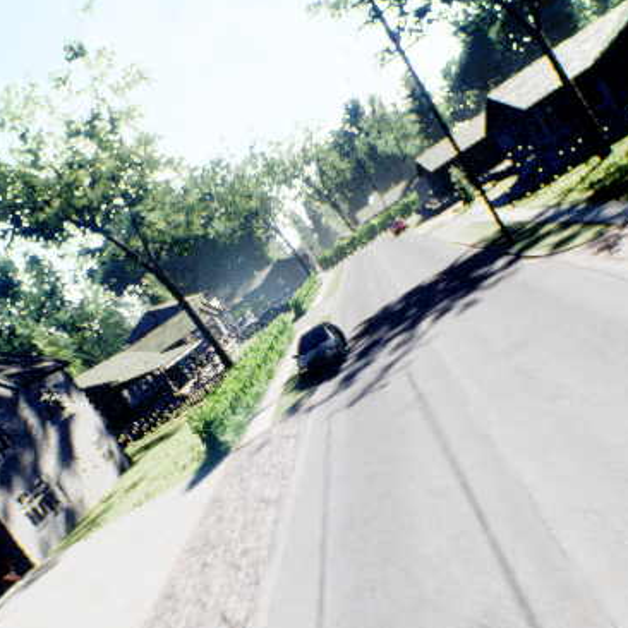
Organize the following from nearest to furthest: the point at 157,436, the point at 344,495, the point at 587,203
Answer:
the point at 344,495 → the point at 587,203 → the point at 157,436

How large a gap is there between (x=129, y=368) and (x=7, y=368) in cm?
1840

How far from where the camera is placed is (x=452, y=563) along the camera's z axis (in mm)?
7263

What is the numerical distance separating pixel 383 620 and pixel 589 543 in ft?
8.82

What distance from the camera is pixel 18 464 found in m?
23.0

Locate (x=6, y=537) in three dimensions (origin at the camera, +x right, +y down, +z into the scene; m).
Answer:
(-12.58, 9.17, 20.64)

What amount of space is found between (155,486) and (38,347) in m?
60.5

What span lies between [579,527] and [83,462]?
86.4 ft

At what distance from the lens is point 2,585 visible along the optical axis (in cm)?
2018

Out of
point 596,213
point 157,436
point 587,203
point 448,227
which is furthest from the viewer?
point 448,227

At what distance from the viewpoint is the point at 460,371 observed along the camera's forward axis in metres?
13.9

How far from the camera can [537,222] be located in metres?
25.4

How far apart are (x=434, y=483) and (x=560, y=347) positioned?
4.41 metres

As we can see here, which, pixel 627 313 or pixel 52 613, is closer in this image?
pixel 627 313

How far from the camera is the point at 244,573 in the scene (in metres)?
10.2

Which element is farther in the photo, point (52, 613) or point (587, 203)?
point (587, 203)

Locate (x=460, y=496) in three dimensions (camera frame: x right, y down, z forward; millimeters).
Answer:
(2289, 2918, 8644)

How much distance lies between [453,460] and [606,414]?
99.9 inches

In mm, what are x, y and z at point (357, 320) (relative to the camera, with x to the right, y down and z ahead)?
(2294, 480, 30492)

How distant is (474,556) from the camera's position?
282 inches

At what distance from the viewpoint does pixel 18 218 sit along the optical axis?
106ft

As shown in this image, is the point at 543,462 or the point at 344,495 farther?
the point at 344,495

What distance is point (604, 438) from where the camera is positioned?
806cm
